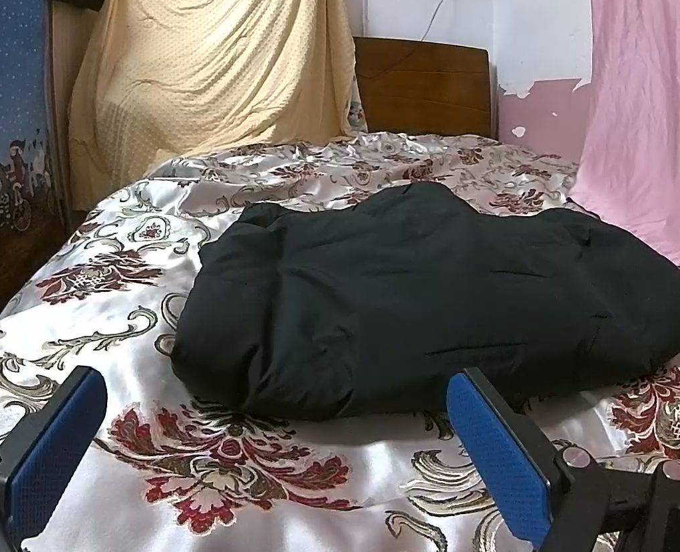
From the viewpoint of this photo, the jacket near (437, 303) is 29.6cm away.
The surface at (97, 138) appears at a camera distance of 127.7cm.
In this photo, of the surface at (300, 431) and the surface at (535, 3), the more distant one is the surface at (535, 3).
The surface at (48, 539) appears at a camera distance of 10.7cm.
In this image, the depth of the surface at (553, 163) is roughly 124.5cm.
